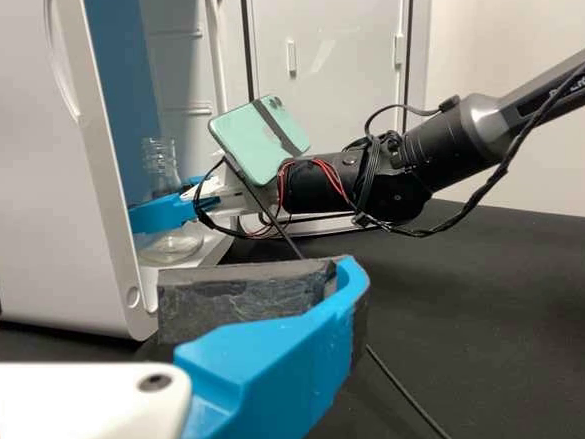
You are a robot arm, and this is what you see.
whether the spot at (260,43) is farther from the viewer than the spot at (62,262) Answer: yep
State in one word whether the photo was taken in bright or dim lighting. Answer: Dim
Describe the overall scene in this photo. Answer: A black robotic arm with a blue-fingered gripper reaches into an open white cabinet-like appliance, where a clear glass container stands. A phone and several loose wires are attached to the arm, and another blue gripper finger with a dark pad fills the foreground. Everything rests on a black surface in front of a plain pale wall.
Which one is closer to the lens, the spot at (511,60) or the white incubator at (43,184), in this image? Answer: the white incubator at (43,184)
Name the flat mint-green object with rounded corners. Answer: A smartphone
Depth to the spot at (468,382), please. (in centimeters) A rough figure will do. Say it as you would aloud. Answer: thirty-six centimetres
Tell me the distance from the viewpoint to the spot at (448,45). (in centimeters) A rough figure will do. Say it as you would aloud. Answer: sixty-seven centimetres
